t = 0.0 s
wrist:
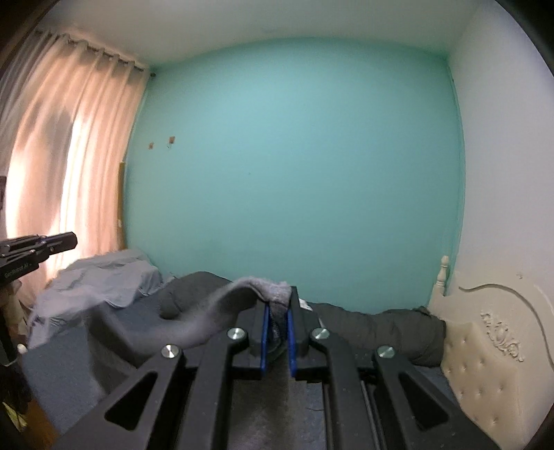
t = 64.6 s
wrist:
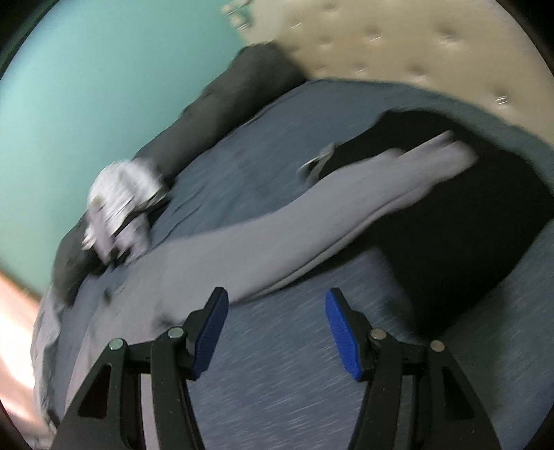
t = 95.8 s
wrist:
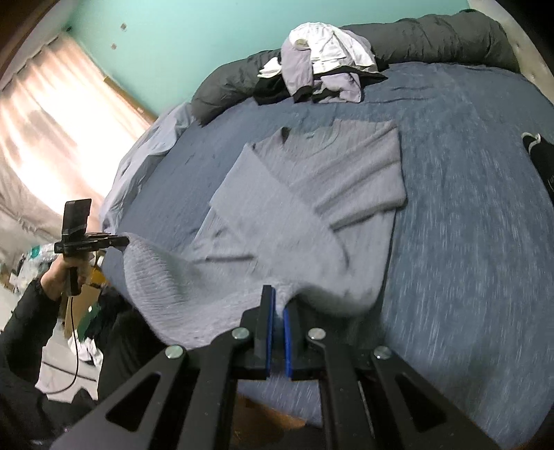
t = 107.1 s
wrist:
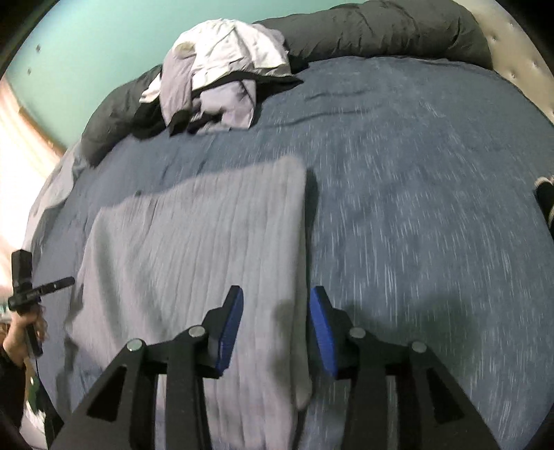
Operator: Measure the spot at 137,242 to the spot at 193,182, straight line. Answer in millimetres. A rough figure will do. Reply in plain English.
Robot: As the crow flies, the spot at 137,242 to the spot at 193,182 is 124mm.
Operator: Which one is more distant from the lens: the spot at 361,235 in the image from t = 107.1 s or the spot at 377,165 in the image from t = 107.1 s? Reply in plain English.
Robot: Of the spot at 361,235 in the image from t = 107.1 s and the spot at 377,165 in the image from t = 107.1 s, the one farther from the camera is the spot at 377,165 in the image from t = 107.1 s.
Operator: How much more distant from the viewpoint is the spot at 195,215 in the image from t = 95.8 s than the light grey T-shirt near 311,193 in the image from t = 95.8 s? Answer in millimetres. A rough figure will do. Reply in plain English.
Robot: Seen from the camera, the spot at 195,215 in the image from t = 95.8 s lies further off than the light grey T-shirt near 311,193 in the image from t = 95.8 s by about 194mm.
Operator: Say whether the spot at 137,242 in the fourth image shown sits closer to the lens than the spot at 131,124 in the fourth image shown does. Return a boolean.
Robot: True
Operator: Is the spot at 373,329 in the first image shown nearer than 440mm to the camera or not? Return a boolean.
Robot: False
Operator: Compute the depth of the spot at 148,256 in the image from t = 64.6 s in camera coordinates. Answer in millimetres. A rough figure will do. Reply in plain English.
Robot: The estimated depth of the spot at 148,256 in the image from t = 64.6 s from the camera is 465mm.
